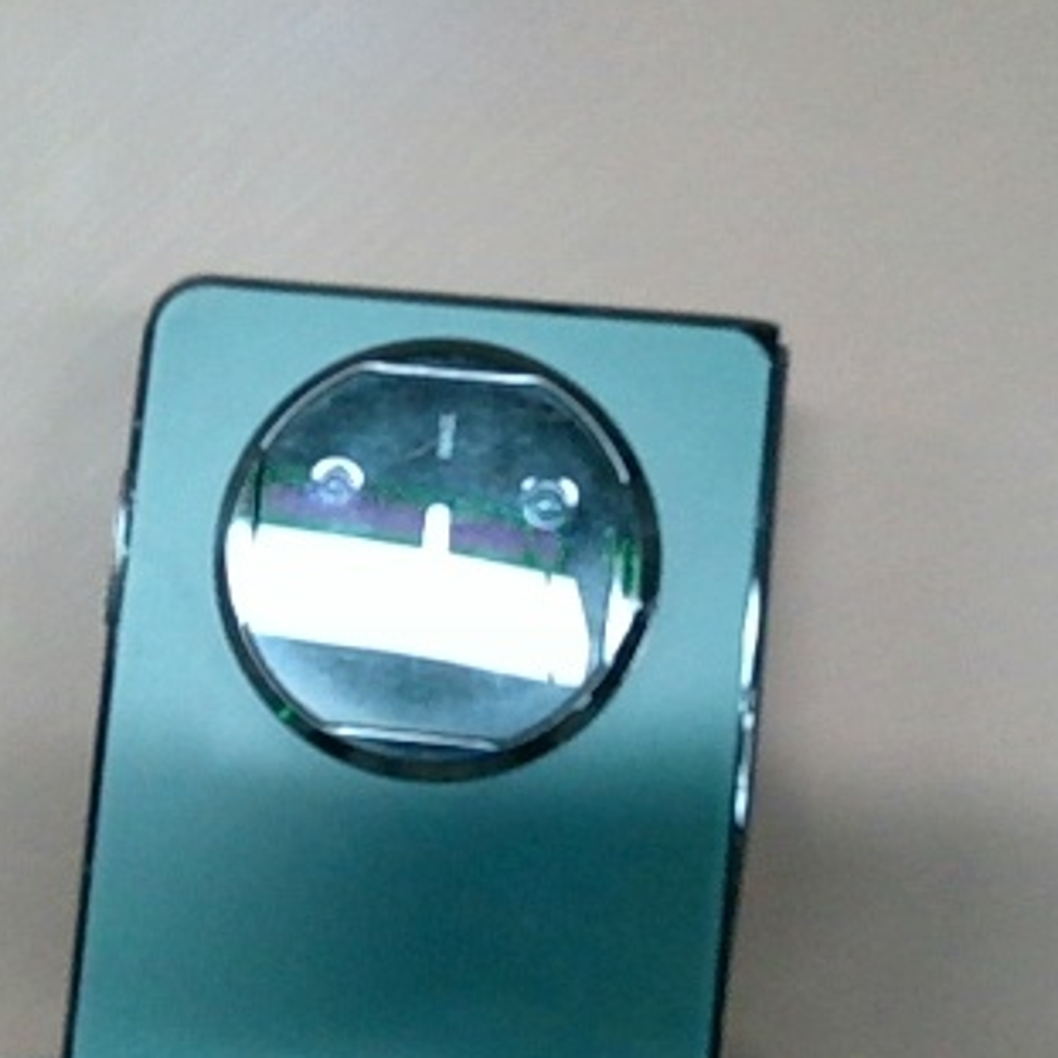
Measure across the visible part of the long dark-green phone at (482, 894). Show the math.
Actual size ~ 6.7 cm
Edges: (88, 855), (731, 920)
Size in pixels = sqrt((731 - 88)**2 + (920 - 855)**2) = 646 px
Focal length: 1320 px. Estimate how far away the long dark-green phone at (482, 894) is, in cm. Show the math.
Depth = focal length * actual size / size in pixels = 1320 * 6.7 / 646 = 13.7 cm
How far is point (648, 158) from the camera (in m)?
0.166
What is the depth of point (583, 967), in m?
0.136
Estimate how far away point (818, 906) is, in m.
0.170
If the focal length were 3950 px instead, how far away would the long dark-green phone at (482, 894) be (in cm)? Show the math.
Depth = focal length * actual size / size in pixels = 3950 * 6.7 / 646 = 41.0 cm
